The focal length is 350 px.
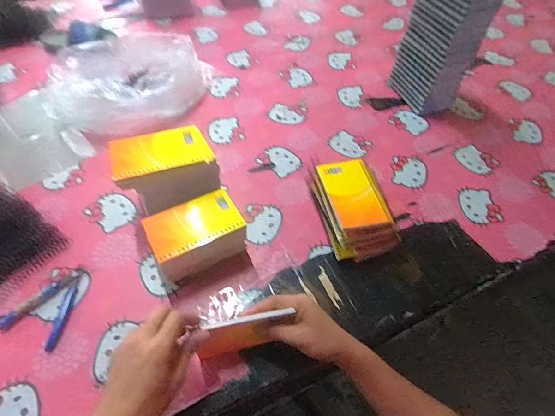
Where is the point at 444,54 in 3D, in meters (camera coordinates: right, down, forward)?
(0.338, -0.312, 0.708)

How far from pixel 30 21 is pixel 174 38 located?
0.537 m

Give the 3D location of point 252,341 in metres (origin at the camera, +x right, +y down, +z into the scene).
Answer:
(-0.033, 0.178, 0.462)

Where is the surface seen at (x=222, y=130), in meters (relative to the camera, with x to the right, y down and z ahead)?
(-0.118, -0.167, 0.755)

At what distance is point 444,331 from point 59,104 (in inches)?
32.07

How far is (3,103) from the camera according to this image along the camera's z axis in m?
0.797

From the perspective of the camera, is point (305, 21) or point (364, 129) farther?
point (305, 21)

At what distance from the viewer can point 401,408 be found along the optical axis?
430 millimetres

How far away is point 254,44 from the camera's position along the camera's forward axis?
0.978 m

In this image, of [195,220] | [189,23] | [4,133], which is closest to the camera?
[195,220]

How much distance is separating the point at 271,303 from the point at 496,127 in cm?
69.3

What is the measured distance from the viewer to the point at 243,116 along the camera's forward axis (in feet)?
2.588

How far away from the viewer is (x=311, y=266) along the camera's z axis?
57.0 centimetres

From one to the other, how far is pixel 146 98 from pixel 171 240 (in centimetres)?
36.0

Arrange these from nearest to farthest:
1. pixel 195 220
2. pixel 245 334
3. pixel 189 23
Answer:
pixel 245 334 → pixel 195 220 → pixel 189 23

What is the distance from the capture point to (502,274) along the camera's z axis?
572mm

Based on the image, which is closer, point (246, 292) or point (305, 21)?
point (246, 292)

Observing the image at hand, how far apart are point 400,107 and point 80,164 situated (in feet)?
2.339

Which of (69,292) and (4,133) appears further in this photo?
(4,133)

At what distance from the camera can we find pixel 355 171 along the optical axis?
59.0cm

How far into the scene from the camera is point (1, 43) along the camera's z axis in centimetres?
96.2

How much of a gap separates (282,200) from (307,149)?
141 millimetres

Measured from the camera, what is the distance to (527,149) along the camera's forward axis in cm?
78.8
